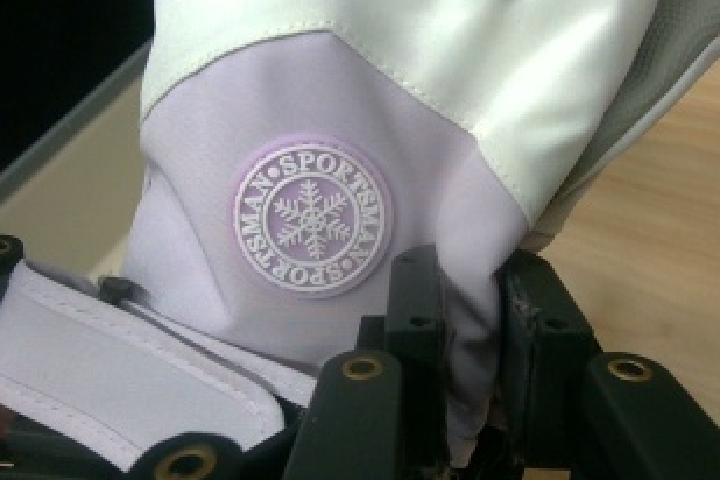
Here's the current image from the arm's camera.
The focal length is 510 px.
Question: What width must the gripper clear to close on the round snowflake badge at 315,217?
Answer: The true width of the round snowflake badge at 315,217 is 1.1 inches.

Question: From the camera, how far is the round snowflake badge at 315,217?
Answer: The round snowflake badge at 315,217 has a depth from the camera of 3.5 inches.

